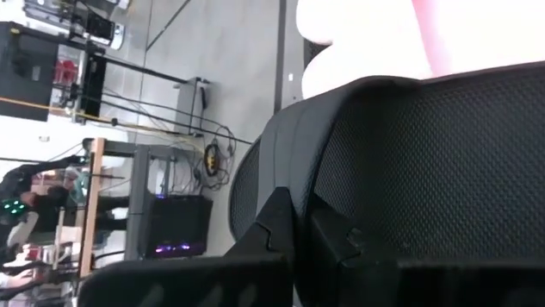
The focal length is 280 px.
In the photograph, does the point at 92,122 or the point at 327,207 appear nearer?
the point at 327,207

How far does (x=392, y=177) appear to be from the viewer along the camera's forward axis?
0.128 metres

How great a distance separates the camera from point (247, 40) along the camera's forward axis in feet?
6.981

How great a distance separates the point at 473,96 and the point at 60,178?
9.202ft

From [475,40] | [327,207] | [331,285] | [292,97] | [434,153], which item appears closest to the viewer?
[331,285]

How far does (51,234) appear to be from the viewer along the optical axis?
220.5 cm

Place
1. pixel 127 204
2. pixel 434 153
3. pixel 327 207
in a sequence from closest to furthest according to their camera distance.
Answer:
pixel 327 207 < pixel 434 153 < pixel 127 204

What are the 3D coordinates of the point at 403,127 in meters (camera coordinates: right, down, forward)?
(0.061, -0.012, 0.129)

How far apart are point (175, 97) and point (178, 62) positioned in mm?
520

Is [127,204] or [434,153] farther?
[127,204]

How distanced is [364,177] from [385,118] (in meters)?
0.030

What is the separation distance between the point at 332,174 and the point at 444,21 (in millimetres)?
113

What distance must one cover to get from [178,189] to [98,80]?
3.435 feet

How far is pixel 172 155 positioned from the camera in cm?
241.4

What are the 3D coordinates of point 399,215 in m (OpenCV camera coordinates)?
(0.057, 0.028, 0.124)

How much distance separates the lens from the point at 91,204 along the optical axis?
6.312 feet

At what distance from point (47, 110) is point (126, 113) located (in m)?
0.621

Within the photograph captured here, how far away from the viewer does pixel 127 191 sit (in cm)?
233.1

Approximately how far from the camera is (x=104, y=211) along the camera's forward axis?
2167 mm

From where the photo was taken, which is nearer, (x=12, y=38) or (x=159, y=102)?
(x=12, y=38)

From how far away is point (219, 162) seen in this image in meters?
2.214

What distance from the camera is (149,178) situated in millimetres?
2353

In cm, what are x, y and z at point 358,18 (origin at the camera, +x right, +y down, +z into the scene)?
(6.2, -9.6, 19.8)
